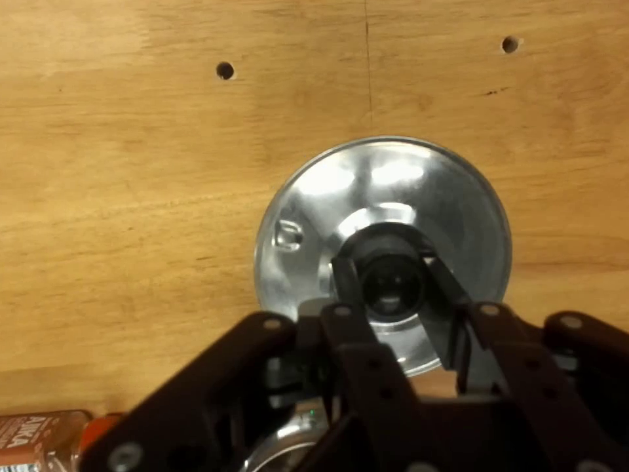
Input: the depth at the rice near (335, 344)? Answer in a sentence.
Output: This photo doesn't show any rice.
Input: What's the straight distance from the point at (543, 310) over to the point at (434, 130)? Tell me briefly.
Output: Roughly 142 mm in a straight line.
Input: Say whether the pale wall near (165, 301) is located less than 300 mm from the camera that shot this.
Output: No pale wall in view, so I can't say.
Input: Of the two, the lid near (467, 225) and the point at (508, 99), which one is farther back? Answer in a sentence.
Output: The point at (508, 99) is farther.
